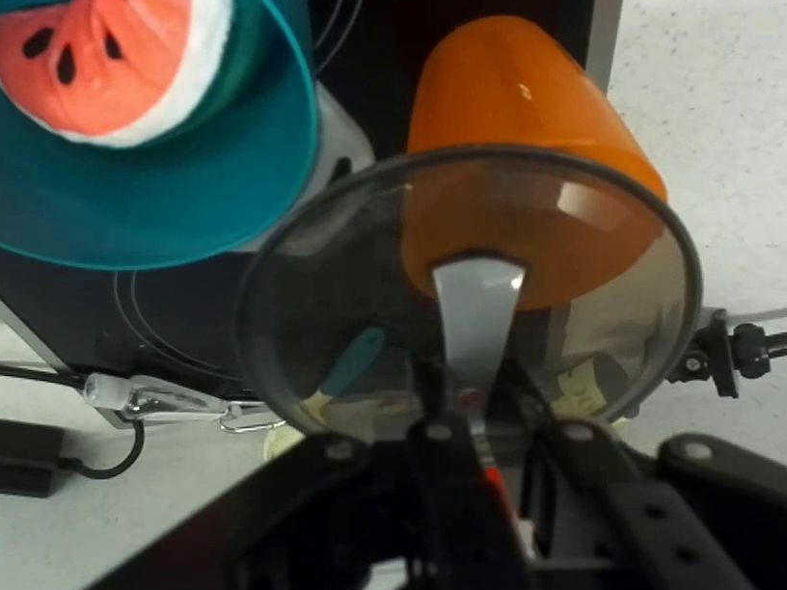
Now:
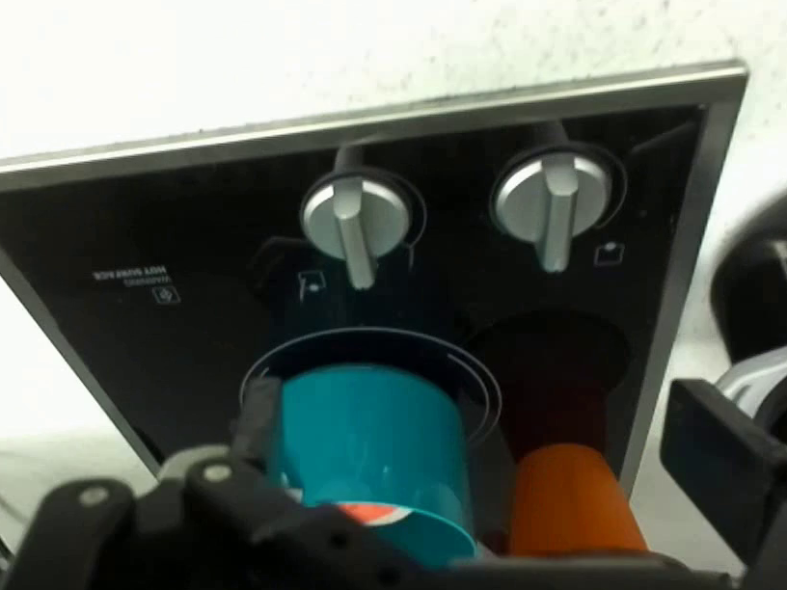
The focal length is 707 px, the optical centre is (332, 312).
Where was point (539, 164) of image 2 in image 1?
out of view
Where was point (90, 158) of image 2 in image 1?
out of view
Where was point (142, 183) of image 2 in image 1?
out of view
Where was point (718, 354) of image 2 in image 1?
out of view
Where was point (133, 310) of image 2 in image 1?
out of view
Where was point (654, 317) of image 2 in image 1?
out of view
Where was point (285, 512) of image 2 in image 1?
on the gripper
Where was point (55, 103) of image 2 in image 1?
out of view
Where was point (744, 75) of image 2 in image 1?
out of view
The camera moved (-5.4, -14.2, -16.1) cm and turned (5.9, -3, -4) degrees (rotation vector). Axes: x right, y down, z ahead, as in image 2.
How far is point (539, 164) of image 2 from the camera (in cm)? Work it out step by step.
Match in image 1: out of view, so can't triangulate
Depth by eye ≈ 25.6 cm
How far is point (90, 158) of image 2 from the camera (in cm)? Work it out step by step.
Match in image 1: out of view, so can't triangulate
Depth by eye ≈ 27.2 cm
